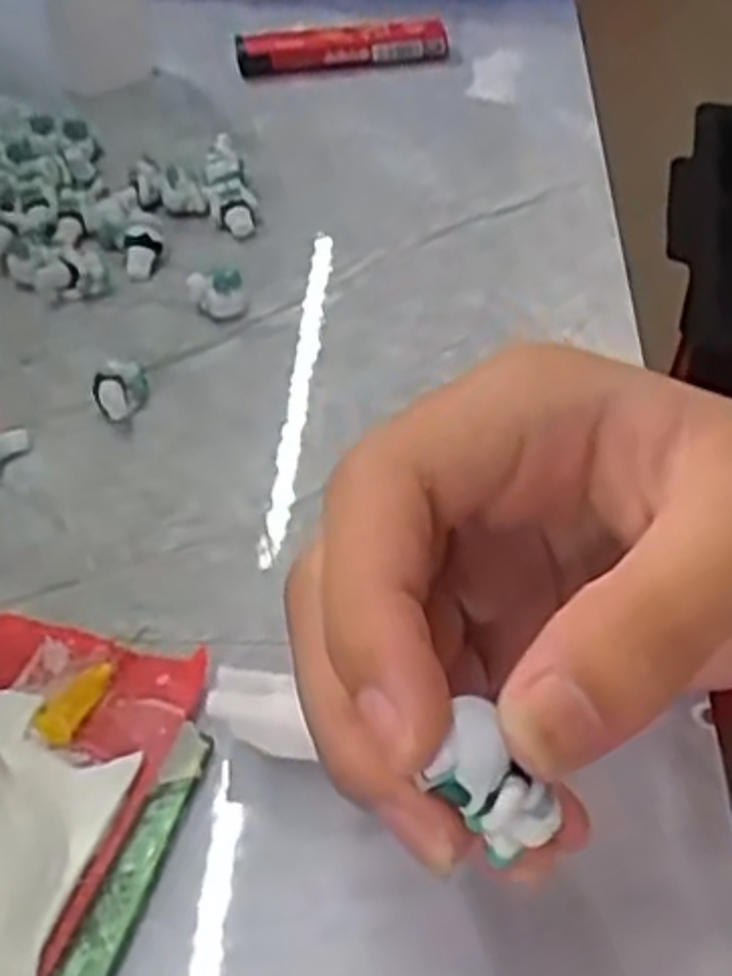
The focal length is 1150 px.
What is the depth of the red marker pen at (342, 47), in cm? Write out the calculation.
Edge pixels: (236, 56), (448, 37)
Real span across the line of sight ≈ 8.0 cm
Span in the image = √((448 - 236)² + (56 - 37)²) = 213 px
Depth = focal length × real span / span in the image = 1150 × 8.0 / 213 = 43.2 cm
